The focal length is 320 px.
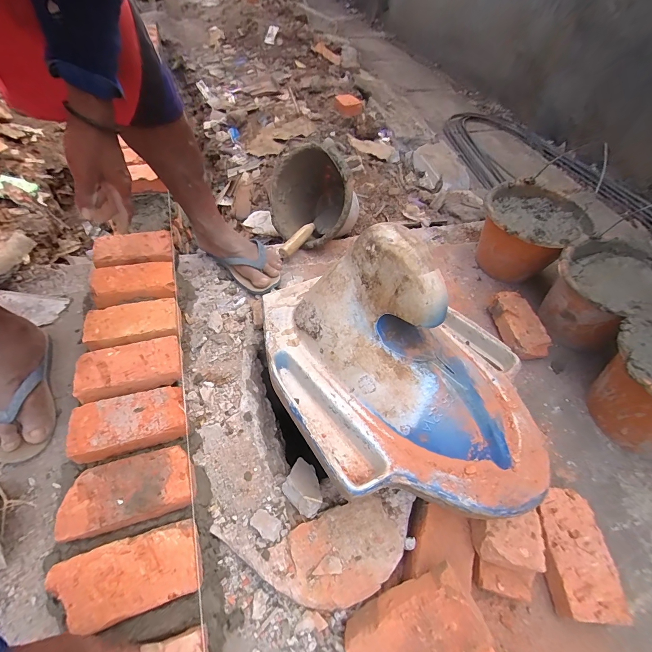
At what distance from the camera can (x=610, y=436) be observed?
62.0 cm

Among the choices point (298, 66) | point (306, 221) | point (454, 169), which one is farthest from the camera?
point (298, 66)

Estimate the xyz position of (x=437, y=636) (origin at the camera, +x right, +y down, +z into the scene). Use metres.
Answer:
(0.126, 0.351, 0.361)

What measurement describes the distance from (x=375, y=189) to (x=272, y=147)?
47.8 centimetres

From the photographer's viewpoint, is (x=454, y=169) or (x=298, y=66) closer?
(x=454, y=169)

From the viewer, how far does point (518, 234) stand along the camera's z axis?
716 millimetres

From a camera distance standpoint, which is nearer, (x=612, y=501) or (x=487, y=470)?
(x=487, y=470)

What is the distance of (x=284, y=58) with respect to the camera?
201.4 cm

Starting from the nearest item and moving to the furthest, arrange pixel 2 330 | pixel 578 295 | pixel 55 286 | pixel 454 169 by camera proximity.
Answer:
pixel 2 330, pixel 578 295, pixel 55 286, pixel 454 169

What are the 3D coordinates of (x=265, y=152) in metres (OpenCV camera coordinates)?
(-0.247, -0.708, 1.302)

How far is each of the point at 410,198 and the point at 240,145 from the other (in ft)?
2.467

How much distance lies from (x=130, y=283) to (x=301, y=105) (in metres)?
1.282

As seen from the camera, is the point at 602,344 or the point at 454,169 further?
the point at 454,169

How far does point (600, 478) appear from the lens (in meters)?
0.579

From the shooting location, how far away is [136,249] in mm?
714

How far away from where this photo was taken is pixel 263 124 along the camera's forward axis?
137.1 centimetres

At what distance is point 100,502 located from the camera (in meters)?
0.415

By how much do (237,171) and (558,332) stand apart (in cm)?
120.7

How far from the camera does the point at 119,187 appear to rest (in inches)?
17.48

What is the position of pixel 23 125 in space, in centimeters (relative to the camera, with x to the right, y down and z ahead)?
(-99.8, -66.0, 105.2)

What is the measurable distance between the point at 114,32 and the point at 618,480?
1016 mm

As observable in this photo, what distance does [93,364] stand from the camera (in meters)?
0.532

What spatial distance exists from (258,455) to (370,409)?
0.686ft
